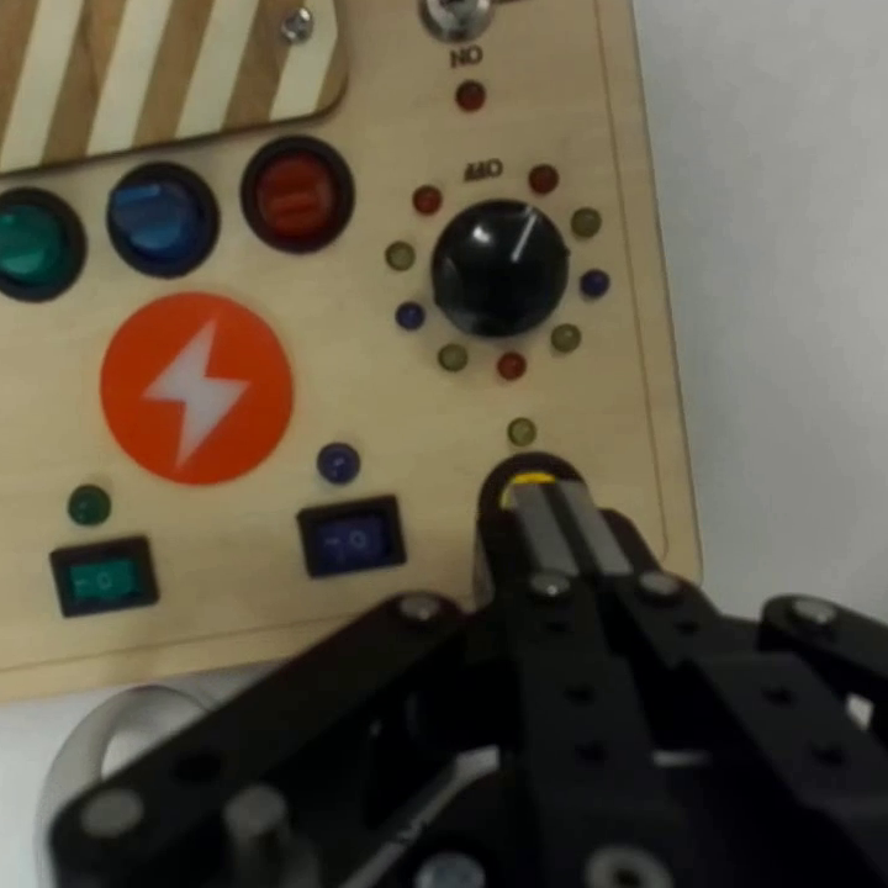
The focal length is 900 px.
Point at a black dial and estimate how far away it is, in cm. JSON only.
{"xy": [501, 257], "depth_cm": 17.1}
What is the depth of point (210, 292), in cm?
18.5
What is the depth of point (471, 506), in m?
0.188
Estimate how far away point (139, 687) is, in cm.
20.4
